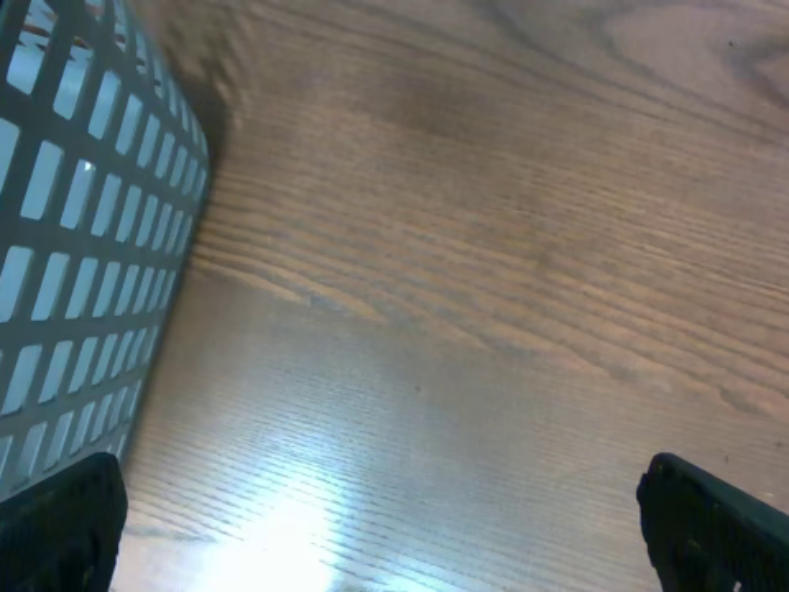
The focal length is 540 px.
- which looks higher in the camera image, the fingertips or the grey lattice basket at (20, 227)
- The grey lattice basket at (20, 227).
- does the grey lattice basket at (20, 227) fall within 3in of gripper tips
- No.
